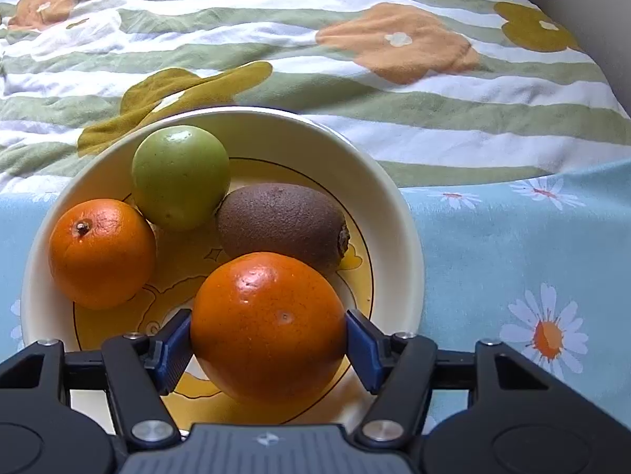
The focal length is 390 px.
The green apple would vanish from the frame earliest under a pan in which direction, right or left?
A. right
B. left

A. right

A person stands in front of the camera, facing it. Which of their hands, left or right, is nearer to the green apple?
A. right
B. left

A. right

